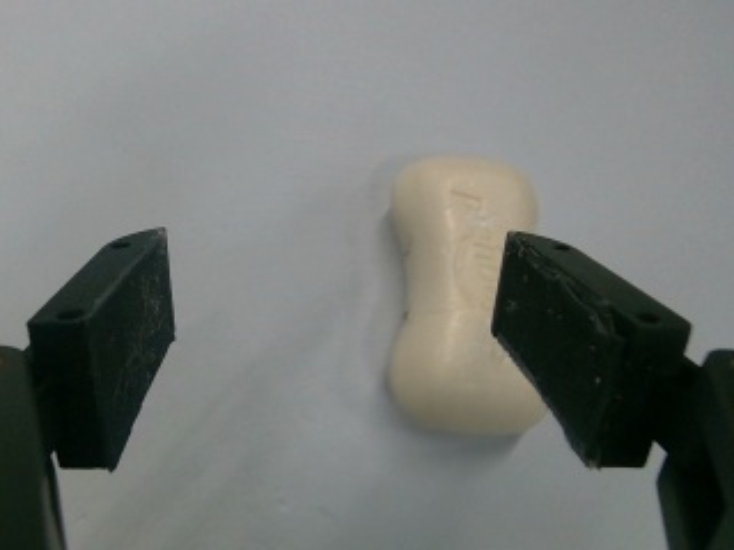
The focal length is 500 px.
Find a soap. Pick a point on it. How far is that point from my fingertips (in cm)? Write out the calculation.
Where the fingertips would meet: at (325, 253), depth ~ 10.8 cm
Soap: at (455, 285), depth ~ 15.5 cm
Forward = object depth - fingertip depth = 15.5 - 10.8 = 4.7 cm
Right of the fingertips ~ 4.3 cm
Down from the fingertips ~ 0.8 cm
Straight-line distance = sqrt(forward**2 + right**2 + down**2) = sqrt(4.7**2 + 4.3**2 + 0.8**2) = 6.4 cm
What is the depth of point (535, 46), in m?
0.22
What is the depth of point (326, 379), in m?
0.17
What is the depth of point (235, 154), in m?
0.20
